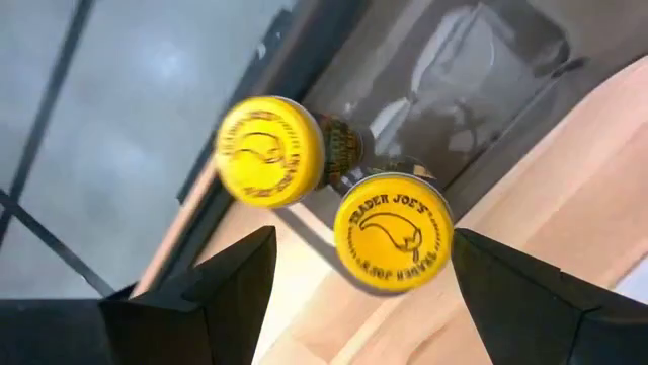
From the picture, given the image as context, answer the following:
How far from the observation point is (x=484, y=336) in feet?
0.288

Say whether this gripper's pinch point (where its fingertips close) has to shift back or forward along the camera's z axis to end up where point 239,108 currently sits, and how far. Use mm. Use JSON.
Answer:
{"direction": "forward", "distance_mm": 28}

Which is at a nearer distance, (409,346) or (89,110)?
(409,346)

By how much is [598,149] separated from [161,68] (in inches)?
51.61

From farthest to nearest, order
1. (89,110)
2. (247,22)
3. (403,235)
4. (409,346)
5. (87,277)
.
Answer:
1. (87,277)
2. (89,110)
3. (247,22)
4. (409,346)
5. (403,235)

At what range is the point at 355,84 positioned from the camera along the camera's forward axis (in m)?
0.235

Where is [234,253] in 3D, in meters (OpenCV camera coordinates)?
(-0.023, 0.017, 0.083)

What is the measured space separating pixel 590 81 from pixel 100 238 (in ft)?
5.446

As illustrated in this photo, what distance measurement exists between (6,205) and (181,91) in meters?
1.111

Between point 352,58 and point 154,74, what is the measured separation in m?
1.204

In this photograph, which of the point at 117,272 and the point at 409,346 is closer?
the point at 409,346

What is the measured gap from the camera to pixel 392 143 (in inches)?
9.24

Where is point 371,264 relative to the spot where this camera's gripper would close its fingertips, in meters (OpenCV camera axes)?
(0.008, 0.012, 0.023)

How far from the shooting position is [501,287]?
7.9 cm

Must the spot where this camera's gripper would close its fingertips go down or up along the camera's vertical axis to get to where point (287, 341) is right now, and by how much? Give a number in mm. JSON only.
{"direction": "down", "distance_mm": 114}

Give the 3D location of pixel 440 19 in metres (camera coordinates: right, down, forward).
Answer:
(0.075, -0.110, 0.215)

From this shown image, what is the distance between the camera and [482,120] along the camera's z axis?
0.713 feet

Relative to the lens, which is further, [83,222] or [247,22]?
[83,222]

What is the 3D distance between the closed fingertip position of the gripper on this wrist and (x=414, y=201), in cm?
3.0

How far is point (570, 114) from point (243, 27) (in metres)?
1.057

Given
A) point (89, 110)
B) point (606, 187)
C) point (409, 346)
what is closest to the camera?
point (606, 187)

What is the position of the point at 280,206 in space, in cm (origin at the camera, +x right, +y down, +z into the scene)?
(-2.0, 0.9, 14.0)

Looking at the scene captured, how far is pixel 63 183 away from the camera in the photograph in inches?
55.12

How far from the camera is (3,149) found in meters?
1.496

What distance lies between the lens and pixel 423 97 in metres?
0.225

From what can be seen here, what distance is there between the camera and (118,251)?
136.6 centimetres

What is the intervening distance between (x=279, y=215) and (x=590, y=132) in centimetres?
22.0
